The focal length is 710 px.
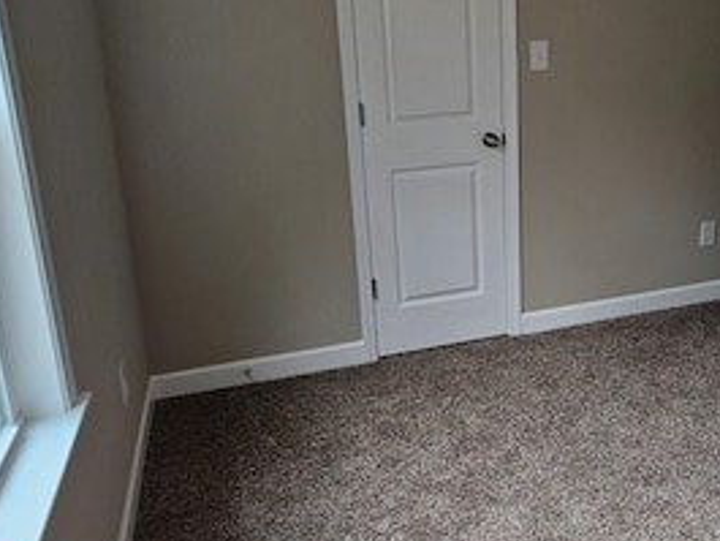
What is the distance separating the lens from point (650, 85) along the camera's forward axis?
2.97 meters

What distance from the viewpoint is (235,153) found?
2758 millimetres

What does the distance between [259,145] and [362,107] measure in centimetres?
42

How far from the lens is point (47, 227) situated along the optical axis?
5.50 ft

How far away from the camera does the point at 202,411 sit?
9.44 feet

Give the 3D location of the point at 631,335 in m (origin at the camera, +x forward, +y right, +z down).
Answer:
(3.09, 1.23, 0.28)

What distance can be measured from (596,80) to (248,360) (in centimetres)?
187

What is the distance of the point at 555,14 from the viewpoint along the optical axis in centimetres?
278

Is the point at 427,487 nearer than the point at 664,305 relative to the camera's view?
Yes

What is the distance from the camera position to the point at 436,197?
295cm

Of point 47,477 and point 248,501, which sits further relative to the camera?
point 248,501

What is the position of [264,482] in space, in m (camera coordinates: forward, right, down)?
(2.42, -0.27, 0.65)

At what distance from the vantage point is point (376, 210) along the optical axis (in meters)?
2.93

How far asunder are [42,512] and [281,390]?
1.57 meters

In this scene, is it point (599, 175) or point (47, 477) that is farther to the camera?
point (599, 175)

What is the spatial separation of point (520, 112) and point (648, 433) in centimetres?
135

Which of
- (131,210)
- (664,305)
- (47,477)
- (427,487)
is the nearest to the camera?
(47,477)

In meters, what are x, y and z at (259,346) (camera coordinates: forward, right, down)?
(3.02, -0.37, 0.28)

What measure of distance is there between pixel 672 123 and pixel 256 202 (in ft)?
6.15

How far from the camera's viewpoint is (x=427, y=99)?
280cm

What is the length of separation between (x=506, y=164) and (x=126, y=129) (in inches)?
58.0

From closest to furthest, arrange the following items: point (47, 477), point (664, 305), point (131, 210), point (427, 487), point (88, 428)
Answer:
point (47, 477), point (88, 428), point (427, 487), point (131, 210), point (664, 305)

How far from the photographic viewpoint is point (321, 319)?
3.03m
